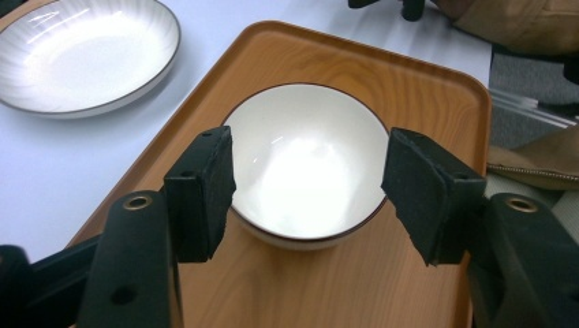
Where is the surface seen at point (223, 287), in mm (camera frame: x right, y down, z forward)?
(-44, 85, 201)

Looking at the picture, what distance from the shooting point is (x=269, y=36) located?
0.345 metres

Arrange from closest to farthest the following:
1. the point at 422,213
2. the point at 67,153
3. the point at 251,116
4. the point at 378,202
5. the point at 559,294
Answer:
the point at 559,294 → the point at 422,213 → the point at 378,202 → the point at 251,116 → the point at 67,153

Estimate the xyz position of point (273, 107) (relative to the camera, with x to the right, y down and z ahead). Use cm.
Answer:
(-1.1, -4.2, 22.0)

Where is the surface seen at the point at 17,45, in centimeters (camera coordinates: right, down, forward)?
(-27.2, -11.8, 29.5)

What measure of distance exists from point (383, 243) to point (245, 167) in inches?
4.58

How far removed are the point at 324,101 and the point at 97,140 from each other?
8.16 inches

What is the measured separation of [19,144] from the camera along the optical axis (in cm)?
26.4

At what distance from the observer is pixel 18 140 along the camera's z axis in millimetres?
266

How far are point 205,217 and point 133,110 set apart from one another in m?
0.254

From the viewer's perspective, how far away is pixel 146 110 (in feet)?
0.941

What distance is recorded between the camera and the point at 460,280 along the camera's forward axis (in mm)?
203

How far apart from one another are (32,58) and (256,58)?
228mm

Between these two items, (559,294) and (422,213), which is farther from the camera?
(422,213)

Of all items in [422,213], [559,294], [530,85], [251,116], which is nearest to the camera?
[559,294]

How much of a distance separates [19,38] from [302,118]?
1.005ft

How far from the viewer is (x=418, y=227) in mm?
88

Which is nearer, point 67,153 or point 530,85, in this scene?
point 67,153

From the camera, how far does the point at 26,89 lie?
0.280m

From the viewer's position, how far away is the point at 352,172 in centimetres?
21.9

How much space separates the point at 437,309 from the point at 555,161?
0.719ft

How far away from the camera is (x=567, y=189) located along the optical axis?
10.96 inches

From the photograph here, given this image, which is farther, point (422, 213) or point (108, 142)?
point (108, 142)
